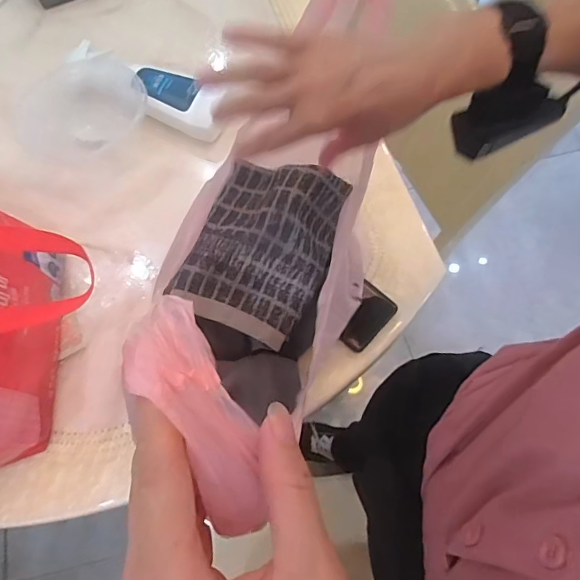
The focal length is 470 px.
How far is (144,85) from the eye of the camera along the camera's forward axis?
24.92 inches

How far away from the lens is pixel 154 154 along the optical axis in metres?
0.640

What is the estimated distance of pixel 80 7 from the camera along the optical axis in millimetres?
775

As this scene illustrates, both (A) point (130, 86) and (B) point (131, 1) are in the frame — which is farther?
(B) point (131, 1)

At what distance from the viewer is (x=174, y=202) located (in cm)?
61.9

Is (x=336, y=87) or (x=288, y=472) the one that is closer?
(x=288, y=472)

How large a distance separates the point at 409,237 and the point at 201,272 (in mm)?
284

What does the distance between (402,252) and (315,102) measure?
1.074ft

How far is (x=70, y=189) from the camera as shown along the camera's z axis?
62.2cm

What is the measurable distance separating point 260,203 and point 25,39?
621 mm

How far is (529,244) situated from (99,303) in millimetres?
1465

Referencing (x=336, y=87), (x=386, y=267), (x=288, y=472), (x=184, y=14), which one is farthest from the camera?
(x=184, y=14)

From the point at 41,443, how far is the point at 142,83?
479 millimetres

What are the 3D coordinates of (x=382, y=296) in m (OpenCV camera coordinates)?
(0.110, 0.005, 0.568)

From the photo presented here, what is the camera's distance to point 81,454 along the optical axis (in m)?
0.514

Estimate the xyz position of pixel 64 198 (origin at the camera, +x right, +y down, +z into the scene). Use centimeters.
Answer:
(-31.3, -12.7, 61.6)

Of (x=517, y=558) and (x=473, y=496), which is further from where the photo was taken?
(x=473, y=496)

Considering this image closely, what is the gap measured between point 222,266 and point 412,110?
23.3 cm

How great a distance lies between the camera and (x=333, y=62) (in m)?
0.281

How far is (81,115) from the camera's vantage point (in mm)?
631

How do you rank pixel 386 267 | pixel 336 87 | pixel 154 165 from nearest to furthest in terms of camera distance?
pixel 336 87 → pixel 386 267 → pixel 154 165

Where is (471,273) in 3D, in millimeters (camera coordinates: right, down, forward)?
(585, -62, 1550)

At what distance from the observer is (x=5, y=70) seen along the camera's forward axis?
73.1 cm
